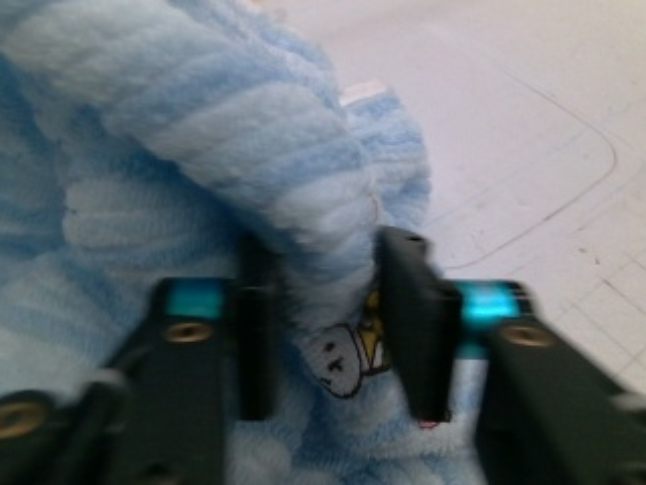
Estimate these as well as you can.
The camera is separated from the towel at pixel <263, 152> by 74 millimetres.
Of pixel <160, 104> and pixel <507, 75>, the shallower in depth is pixel <160, 104>.
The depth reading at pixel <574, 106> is 252 millimetres.
